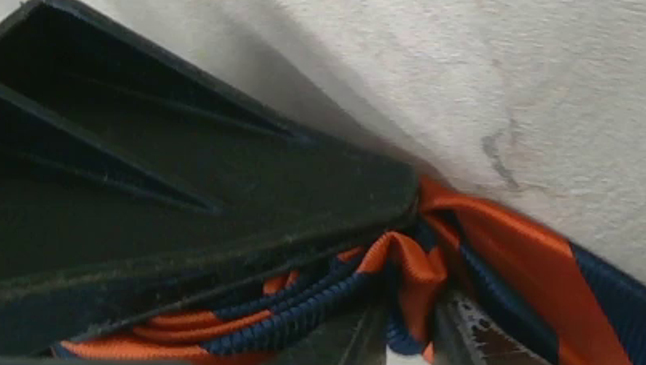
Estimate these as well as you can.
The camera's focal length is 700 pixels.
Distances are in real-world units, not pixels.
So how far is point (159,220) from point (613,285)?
0.080 meters
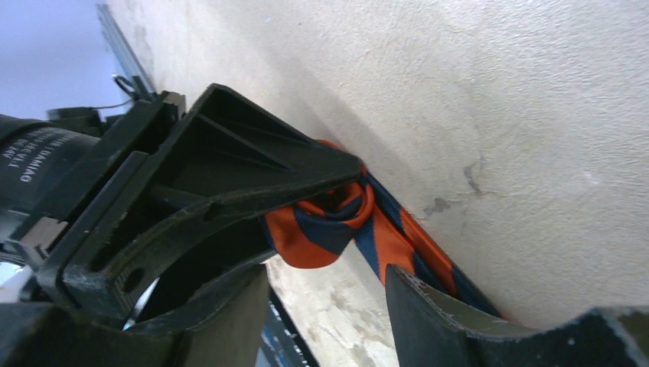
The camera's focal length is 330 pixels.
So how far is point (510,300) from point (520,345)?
0.099 meters
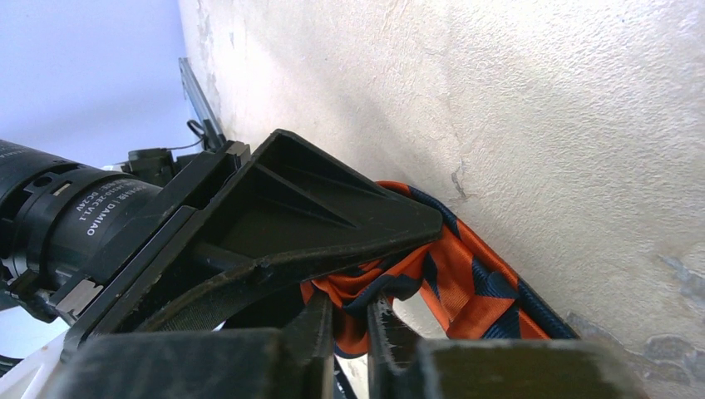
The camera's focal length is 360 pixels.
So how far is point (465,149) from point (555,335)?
0.072 meters
